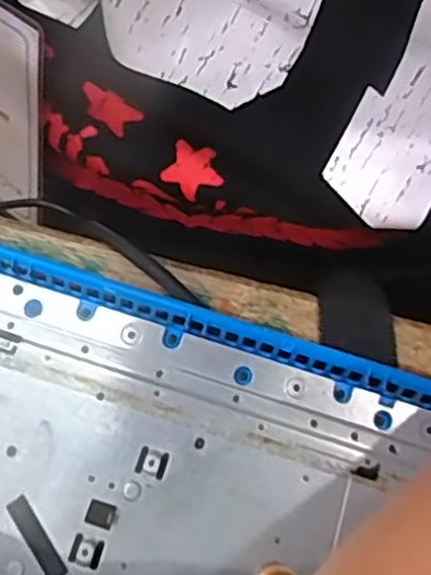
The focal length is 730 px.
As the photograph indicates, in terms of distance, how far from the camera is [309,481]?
22.6 cm

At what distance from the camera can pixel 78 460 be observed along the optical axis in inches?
8.99

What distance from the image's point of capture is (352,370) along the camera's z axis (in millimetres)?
232

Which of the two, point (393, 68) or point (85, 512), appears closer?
point (85, 512)

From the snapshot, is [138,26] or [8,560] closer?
[8,560]

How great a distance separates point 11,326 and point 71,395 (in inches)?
1.16

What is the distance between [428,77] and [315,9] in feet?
0.167

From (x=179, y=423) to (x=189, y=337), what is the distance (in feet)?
0.086

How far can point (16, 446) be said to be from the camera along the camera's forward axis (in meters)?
0.229

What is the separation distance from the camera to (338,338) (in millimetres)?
239

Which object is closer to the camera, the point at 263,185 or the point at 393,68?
the point at 393,68

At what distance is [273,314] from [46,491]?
0.086m

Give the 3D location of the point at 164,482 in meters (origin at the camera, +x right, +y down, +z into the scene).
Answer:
(-0.015, 0.057, 0.227)

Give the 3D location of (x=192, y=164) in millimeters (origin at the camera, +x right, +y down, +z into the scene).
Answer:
(-10, -52, 305)

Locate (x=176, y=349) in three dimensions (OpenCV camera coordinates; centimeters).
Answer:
(-1.2, 1.9, 23.6)

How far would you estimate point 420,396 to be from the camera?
233 mm

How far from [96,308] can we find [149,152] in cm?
10.2

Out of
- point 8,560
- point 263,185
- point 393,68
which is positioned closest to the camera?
point 8,560

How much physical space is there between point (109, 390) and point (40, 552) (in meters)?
0.048

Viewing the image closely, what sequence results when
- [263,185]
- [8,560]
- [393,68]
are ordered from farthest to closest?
[263,185], [393,68], [8,560]

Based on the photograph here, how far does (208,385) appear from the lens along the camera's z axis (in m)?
0.234

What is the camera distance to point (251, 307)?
0.243 meters

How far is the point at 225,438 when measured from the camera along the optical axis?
0.754 ft
